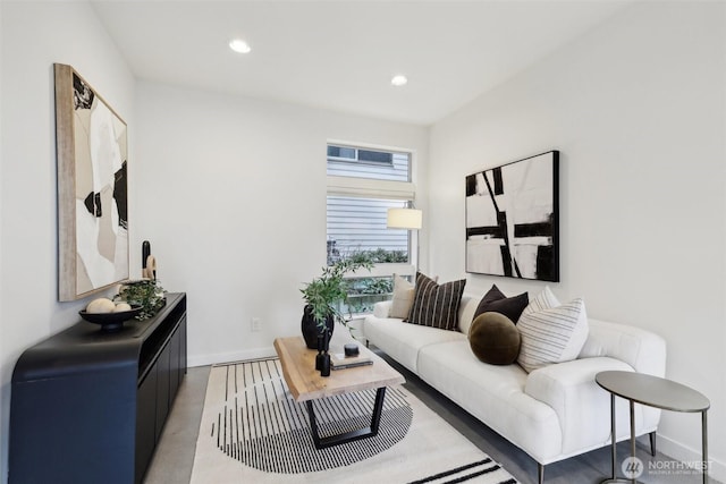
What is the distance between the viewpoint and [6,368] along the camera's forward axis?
1.41 m

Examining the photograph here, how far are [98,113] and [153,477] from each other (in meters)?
2.18

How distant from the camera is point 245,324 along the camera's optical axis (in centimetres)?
361

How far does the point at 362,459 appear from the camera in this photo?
196 centimetres

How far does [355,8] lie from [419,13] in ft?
1.39

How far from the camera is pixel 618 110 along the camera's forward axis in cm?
228

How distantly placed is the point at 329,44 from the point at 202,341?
2.99 m

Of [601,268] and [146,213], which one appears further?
[146,213]

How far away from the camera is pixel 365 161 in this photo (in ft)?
13.9

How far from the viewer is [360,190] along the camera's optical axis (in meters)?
4.14

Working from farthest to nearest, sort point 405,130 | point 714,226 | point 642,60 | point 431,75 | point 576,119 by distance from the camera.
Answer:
point 405,130 → point 431,75 → point 576,119 → point 642,60 → point 714,226

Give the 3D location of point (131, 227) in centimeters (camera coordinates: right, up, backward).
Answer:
(-203, 13, -300)

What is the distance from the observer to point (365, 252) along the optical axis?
4242 millimetres

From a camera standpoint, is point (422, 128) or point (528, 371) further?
point (422, 128)

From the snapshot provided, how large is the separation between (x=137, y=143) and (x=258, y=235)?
54.7 inches

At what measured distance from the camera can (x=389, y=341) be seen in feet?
10.5

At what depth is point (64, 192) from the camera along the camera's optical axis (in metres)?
1.79

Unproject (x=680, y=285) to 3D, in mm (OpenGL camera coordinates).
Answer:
(1812, -246, -1959)

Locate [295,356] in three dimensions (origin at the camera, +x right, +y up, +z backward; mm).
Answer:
(-479, -813, -2432)

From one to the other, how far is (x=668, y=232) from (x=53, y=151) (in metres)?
3.42

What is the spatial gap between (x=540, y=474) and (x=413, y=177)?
134 inches

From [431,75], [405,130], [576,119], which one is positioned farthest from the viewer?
[405,130]

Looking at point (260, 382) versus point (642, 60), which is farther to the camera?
point (260, 382)
